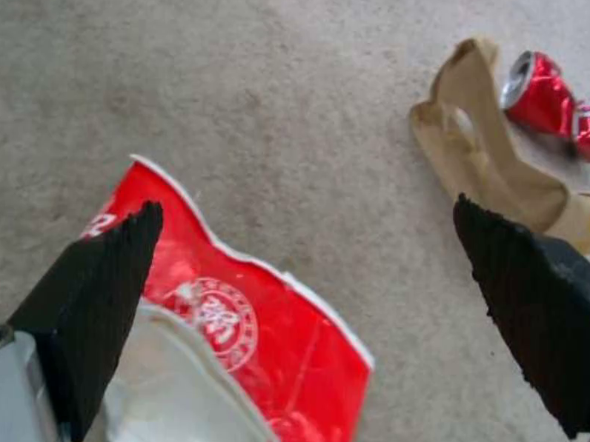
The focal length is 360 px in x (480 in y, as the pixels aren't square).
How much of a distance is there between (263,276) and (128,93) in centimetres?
12.7

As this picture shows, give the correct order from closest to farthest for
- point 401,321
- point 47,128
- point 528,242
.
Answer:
point 528,242, point 47,128, point 401,321

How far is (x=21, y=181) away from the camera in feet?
0.604

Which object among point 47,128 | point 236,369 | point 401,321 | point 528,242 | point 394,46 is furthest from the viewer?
point 394,46

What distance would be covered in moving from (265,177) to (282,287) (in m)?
0.070

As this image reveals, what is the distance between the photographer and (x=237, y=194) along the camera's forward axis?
23.0 cm

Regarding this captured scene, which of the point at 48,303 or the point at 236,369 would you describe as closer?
the point at 48,303

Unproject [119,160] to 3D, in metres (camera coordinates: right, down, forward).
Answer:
(-0.104, -0.027, 0.209)

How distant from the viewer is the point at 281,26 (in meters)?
0.309

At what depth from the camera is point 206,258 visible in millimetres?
188

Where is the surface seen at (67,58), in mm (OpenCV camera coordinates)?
(-143, -76, 218)

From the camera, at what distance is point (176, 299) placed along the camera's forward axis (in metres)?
0.162

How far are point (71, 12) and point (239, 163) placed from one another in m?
0.135

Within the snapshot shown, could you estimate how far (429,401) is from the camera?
226mm

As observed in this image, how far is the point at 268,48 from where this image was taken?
0.292 m

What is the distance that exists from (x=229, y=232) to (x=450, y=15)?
0.370 m

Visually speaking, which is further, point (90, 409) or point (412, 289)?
point (412, 289)

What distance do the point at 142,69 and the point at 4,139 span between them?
0.280 feet

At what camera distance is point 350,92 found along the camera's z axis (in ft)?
1.021

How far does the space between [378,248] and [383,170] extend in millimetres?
57

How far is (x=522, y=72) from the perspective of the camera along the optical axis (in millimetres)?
395

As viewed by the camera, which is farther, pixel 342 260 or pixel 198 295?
pixel 342 260

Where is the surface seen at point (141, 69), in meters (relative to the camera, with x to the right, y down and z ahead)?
(-0.103, -0.076, 0.236)
